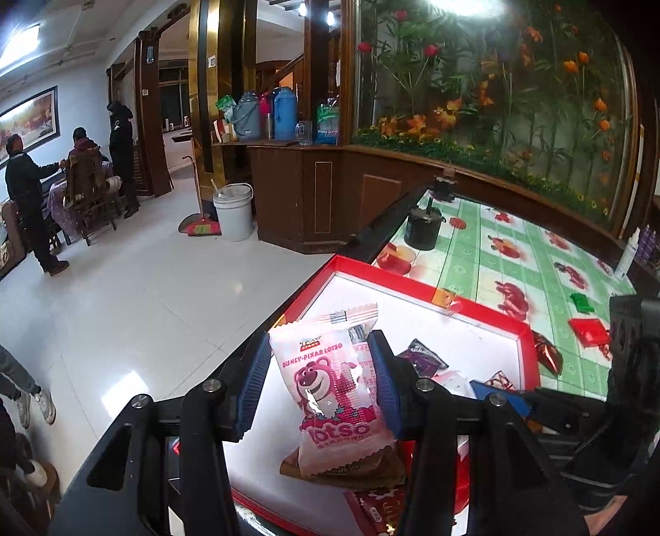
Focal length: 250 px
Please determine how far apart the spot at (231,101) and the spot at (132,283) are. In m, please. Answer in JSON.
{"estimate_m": 1.44}
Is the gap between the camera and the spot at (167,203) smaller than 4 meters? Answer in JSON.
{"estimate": true}
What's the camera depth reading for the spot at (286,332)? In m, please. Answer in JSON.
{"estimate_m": 0.11}
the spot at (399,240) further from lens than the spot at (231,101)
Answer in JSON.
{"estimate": false}
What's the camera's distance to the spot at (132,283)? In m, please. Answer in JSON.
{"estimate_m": 1.43}
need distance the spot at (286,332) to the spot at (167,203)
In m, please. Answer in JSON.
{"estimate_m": 3.24}
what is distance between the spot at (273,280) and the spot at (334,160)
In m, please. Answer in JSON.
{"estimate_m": 0.79}
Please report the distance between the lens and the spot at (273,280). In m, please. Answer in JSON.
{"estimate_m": 1.49}
